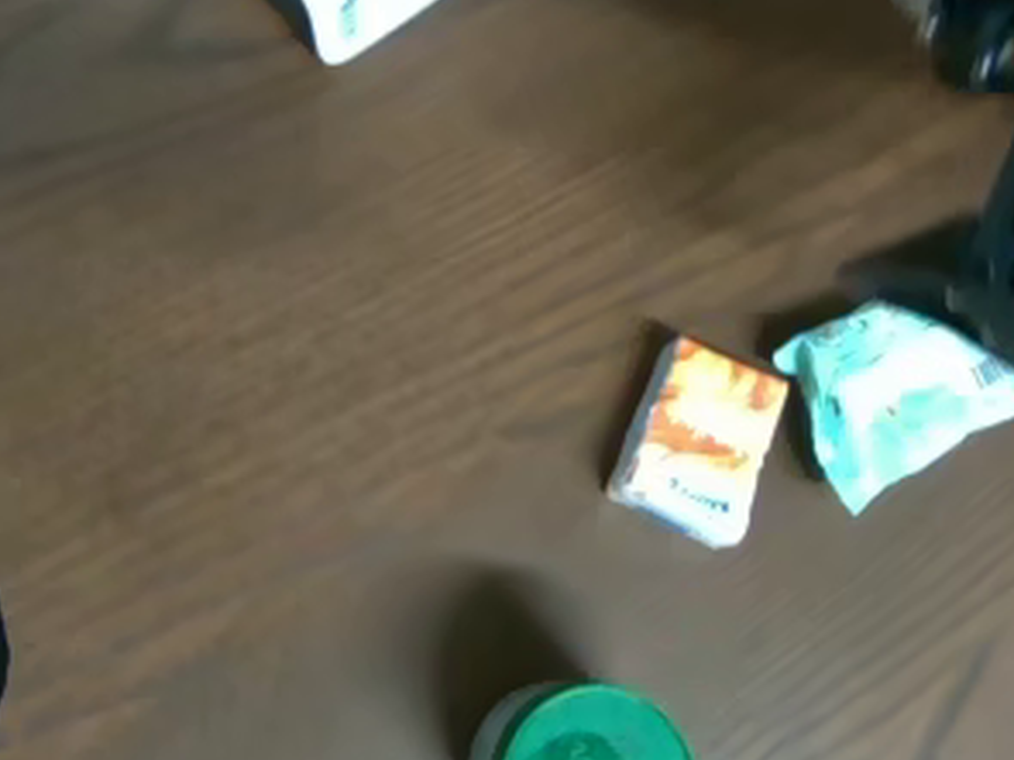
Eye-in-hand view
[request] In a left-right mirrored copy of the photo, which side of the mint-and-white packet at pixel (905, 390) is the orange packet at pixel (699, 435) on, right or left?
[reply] right
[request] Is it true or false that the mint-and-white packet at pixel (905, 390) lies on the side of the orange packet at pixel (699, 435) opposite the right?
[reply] false
